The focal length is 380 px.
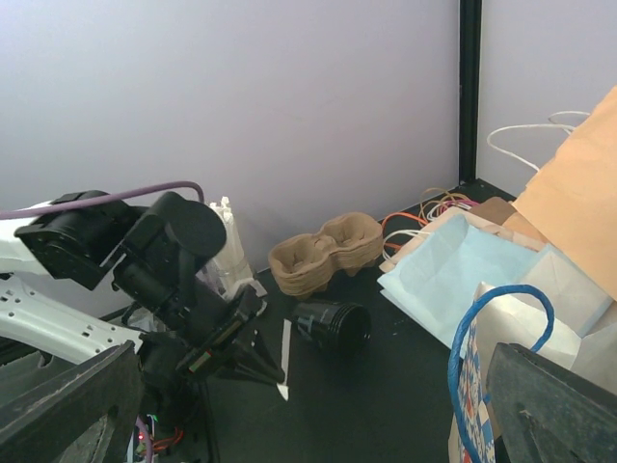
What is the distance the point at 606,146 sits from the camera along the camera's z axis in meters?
0.473

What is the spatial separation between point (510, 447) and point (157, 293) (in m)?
0.330

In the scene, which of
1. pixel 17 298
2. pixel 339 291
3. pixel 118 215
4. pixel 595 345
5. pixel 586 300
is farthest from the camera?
pixel 339 291

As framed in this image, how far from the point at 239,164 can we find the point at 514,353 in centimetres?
69.7

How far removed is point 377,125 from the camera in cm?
80.7

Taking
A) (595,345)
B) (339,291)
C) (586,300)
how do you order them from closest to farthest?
1. (595,345)
2. (586,300)
3. (339,291)

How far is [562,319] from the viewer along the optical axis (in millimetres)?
504

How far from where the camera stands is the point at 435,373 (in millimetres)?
536

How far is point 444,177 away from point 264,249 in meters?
0.485

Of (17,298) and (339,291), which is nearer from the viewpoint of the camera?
(17,298)

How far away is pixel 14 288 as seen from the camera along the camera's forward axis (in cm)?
44.2

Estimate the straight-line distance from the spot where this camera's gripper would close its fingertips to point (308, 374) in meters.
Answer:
0.520

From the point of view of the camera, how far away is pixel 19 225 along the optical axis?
352 mm

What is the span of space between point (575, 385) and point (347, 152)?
772 millimetres

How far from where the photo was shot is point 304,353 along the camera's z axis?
0.614 meters

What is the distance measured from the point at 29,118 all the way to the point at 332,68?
1.692 ft

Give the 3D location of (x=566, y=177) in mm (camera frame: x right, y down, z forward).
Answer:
(363, -76, 517)

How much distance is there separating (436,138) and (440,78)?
134mm

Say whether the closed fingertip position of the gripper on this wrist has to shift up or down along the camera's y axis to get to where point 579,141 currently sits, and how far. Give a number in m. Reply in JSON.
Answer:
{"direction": "up", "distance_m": 0.155}

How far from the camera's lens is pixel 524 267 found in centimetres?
55.3

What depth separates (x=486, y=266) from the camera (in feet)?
1.970

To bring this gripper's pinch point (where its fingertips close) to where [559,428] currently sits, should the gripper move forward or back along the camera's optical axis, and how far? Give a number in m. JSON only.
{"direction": "back", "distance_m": 0.026}

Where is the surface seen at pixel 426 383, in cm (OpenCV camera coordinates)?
(17.1, 21.2, 52.7)

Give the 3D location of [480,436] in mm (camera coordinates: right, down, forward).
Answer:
(106, 122, 224)

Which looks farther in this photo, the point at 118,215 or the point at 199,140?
the point at 199,140

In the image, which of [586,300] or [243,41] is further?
[243,41]

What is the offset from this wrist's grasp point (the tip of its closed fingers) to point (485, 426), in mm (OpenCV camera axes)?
(102, 79, 121)
